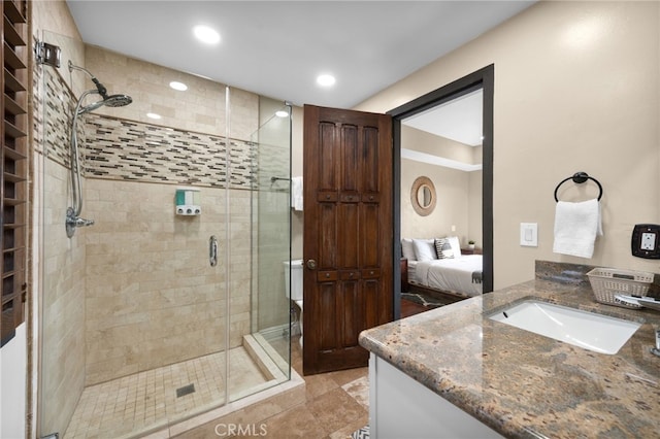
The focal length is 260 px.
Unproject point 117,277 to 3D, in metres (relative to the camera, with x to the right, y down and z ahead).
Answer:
(-1.58, 0.43, 1.93)

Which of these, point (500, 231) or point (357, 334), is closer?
point (500, 231)

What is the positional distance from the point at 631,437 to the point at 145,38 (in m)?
2.68

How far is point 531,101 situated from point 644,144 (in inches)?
21.2

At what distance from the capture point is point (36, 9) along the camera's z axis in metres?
1.19

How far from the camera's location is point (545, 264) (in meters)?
1.41

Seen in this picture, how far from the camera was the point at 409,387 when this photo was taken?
0.63 meters

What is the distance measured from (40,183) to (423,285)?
443 centimetres

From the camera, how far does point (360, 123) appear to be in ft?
7.19

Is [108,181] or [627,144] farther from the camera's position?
[108,181]

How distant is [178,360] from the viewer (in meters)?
2.16

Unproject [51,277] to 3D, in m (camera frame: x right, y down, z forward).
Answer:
(-1.47, 0.31, 1.37)

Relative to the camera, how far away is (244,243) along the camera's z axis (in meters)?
2.43

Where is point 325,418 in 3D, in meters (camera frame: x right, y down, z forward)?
(-0.03, 1.24, 1.62)

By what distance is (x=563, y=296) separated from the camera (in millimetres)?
1133

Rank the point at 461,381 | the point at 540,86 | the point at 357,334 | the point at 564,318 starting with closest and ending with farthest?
the point at 461,381
the point at 564,318
the point at 540,86
the point at 357,334

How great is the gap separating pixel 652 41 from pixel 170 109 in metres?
2.88

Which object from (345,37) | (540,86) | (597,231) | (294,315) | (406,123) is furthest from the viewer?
(406,123)

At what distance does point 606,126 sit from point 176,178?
2.74 m

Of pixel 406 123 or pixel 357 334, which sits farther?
pixel 406 123

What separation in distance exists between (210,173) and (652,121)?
271 cm

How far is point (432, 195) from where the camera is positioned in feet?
17.6

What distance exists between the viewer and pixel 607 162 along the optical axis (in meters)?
1.22
